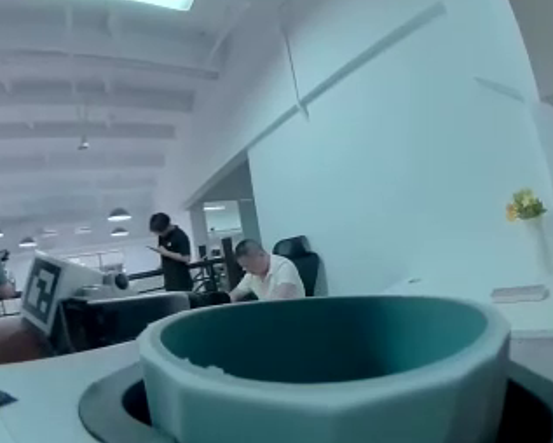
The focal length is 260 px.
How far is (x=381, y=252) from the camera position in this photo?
4.857ft

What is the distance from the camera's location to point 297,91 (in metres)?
1.846

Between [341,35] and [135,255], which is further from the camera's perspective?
[135,255]

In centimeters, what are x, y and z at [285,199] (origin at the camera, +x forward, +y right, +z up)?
(225.3, 7.1, 18.5)

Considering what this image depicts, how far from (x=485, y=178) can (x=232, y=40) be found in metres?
2.929

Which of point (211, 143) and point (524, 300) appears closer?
point (524, 300)

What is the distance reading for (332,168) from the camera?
1723mm

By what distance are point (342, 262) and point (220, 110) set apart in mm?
2356

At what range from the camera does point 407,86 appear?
3.802 ft

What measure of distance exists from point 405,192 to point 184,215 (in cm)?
440.6

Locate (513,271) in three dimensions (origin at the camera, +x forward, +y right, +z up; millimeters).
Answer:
(857, 1008, -246)

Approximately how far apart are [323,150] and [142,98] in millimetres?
3150

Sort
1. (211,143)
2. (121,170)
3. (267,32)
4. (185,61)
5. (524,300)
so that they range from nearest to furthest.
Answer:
(524,300)
(267,32)
(185,61)
(211,143)
(121,170)

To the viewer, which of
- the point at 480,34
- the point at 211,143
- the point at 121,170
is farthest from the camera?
the point at 121,170

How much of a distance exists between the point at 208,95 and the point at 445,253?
11.142ft

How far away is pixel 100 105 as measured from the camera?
10.640 ft

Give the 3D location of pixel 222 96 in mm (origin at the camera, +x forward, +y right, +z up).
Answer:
(2971, -685, 1467)

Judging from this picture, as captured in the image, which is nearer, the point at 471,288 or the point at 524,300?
the point at 524,300

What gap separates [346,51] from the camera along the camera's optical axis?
1.400 meters

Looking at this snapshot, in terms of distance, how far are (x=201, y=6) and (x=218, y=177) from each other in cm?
204.4

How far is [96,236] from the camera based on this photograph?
16.309 ft

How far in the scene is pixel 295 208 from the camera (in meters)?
2.137

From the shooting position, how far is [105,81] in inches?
116.69
